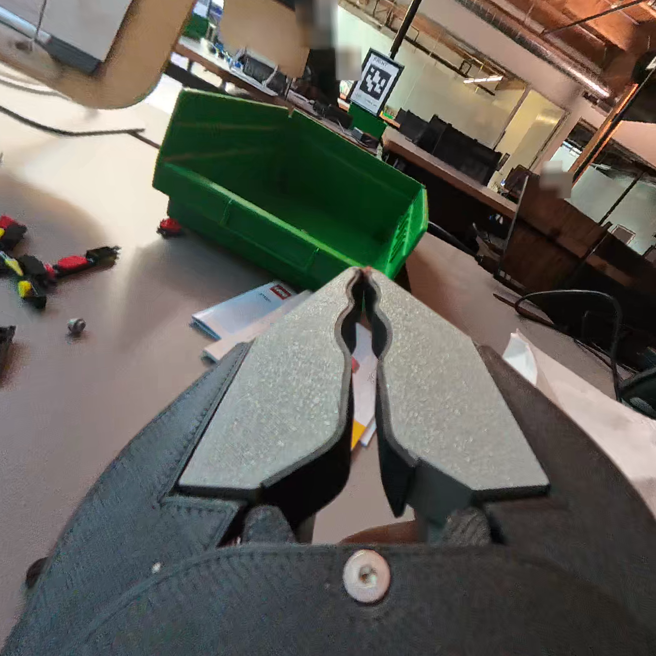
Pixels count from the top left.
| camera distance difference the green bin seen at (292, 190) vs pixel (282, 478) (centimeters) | 50.2 |
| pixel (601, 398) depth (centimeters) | 24.2 |
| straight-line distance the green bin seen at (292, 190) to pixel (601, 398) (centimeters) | 47.1 |
